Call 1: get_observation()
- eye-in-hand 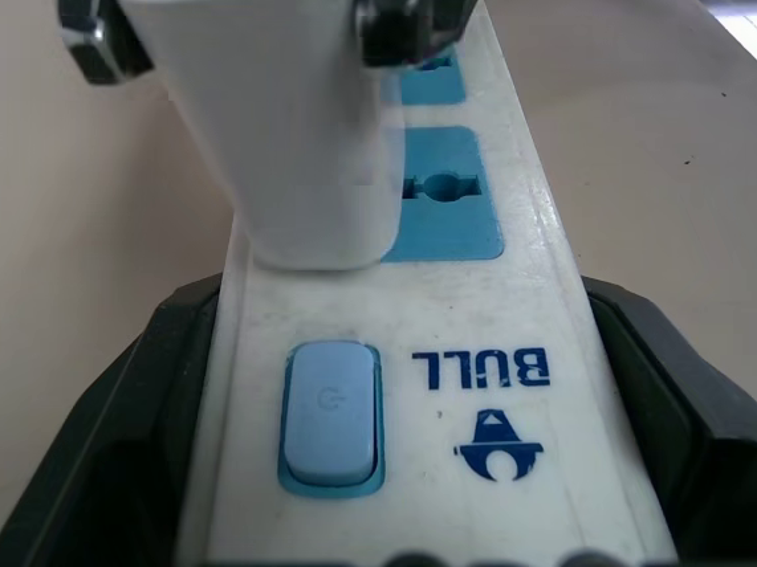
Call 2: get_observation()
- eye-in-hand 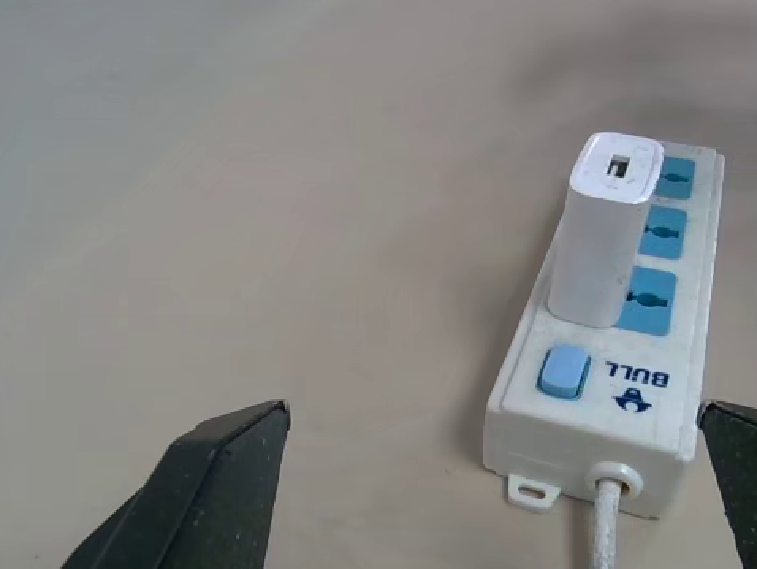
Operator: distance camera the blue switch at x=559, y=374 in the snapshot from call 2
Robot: The depth is 17.3cm.
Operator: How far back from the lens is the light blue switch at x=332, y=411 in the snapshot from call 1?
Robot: About 6.8cm from the camera.
